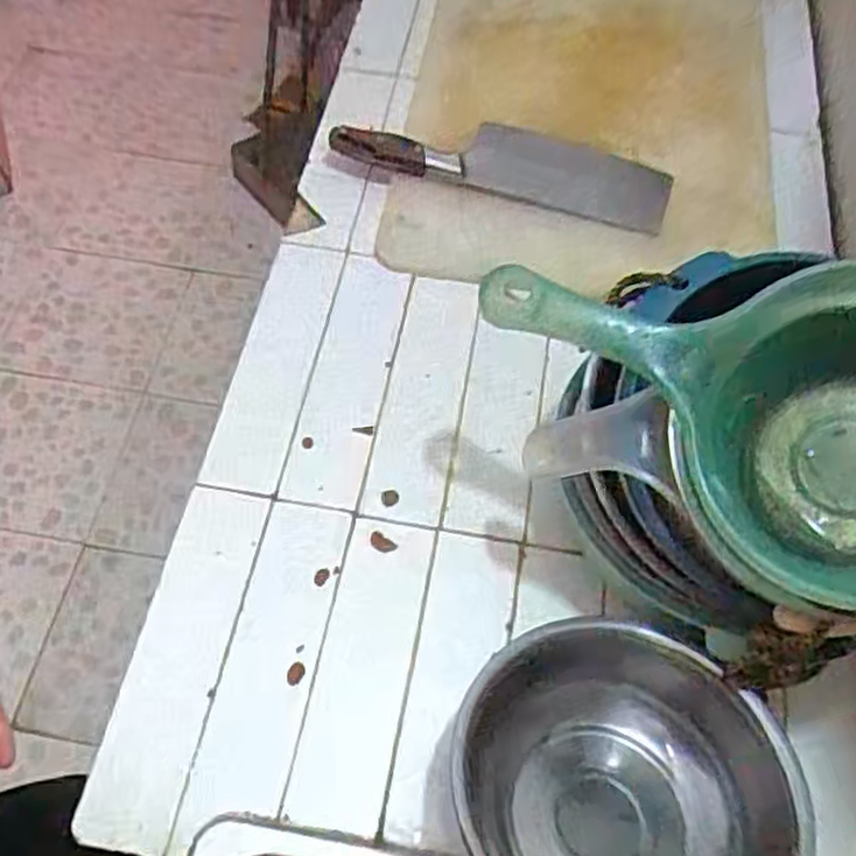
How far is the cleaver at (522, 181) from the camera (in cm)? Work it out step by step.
Endpoints: (334, 127), (665, 209)
Real size: about 30.7 cm
Apparent size = sqrt((665 - 334)^2 + (209 - 127)^2) = 341 px
Focal length: about 850 px
Depth = focal length * real size / apparent size = 850 * 30.7 / 341 = 76.5 cm
